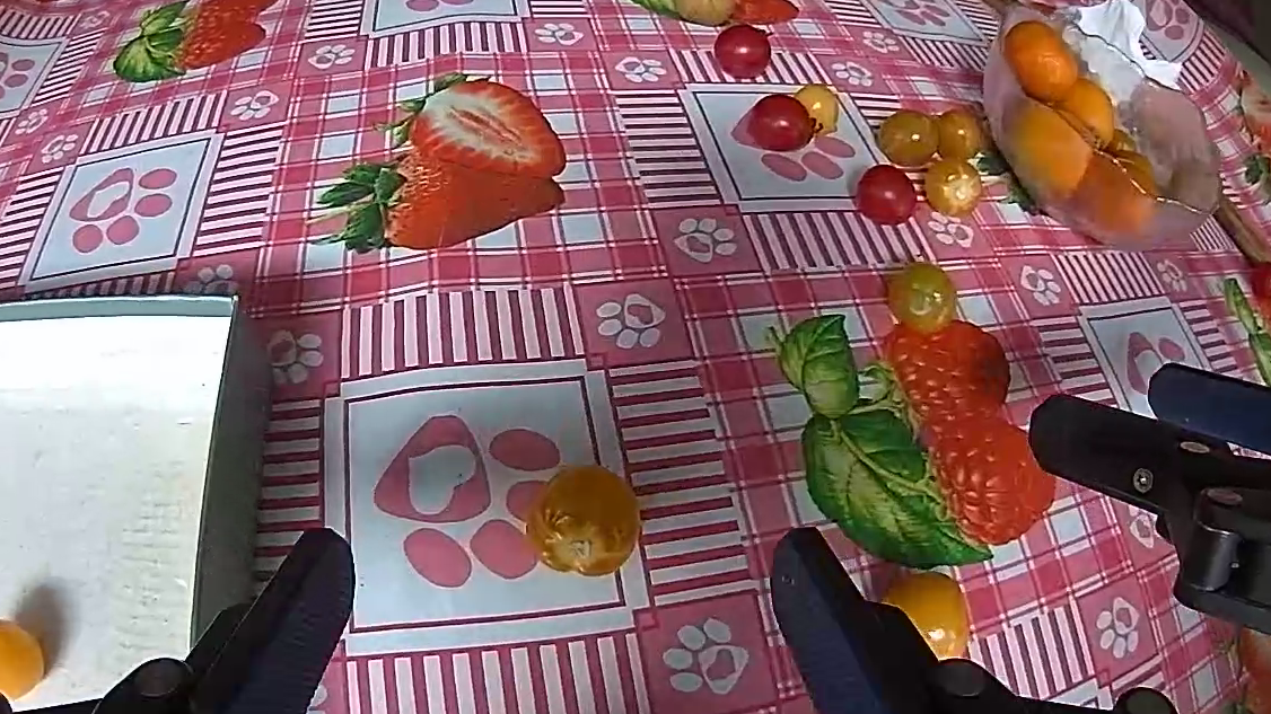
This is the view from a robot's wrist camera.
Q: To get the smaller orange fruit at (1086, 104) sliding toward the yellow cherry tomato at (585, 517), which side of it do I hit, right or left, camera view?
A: Right.
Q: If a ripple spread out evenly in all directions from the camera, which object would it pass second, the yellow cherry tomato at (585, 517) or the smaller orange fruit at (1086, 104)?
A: The smaller orange fruit.
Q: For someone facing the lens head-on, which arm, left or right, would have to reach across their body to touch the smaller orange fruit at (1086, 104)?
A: Right.
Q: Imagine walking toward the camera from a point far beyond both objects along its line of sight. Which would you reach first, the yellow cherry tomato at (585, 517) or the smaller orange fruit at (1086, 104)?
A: The smaller orange fruit.
